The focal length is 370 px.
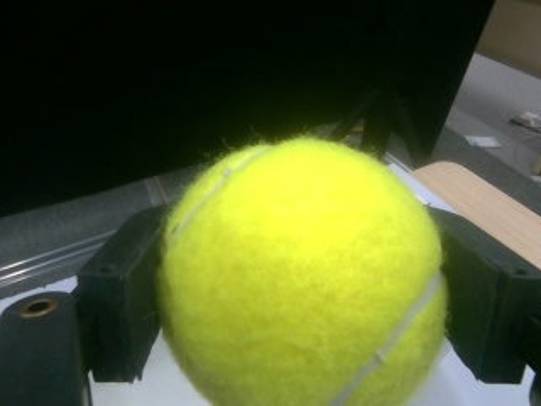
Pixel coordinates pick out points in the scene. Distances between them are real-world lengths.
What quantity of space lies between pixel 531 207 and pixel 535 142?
475 millimetres

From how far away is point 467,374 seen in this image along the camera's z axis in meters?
0.250

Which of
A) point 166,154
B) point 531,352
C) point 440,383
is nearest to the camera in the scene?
point 531,352

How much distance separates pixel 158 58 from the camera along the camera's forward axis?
97.8 cm

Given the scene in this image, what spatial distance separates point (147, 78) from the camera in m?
1.003

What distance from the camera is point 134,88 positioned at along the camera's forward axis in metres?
1.007

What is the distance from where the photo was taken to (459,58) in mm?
1165

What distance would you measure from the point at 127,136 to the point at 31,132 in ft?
0.821

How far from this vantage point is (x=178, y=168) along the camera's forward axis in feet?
4.185

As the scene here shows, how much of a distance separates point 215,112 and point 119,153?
0.327 meters

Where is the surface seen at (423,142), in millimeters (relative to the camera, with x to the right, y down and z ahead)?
(577, -227, 1400)

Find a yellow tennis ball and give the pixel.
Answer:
[301, 279]

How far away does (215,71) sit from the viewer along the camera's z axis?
1.078 meters

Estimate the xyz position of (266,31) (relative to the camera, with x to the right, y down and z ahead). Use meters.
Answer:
(-0.013, -0.495, 1.058)

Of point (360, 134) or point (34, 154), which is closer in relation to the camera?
point (34, 154)

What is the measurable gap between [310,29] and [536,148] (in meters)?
1.204

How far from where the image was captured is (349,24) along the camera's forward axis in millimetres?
1149

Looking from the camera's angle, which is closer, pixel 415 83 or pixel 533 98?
pixel 415 83
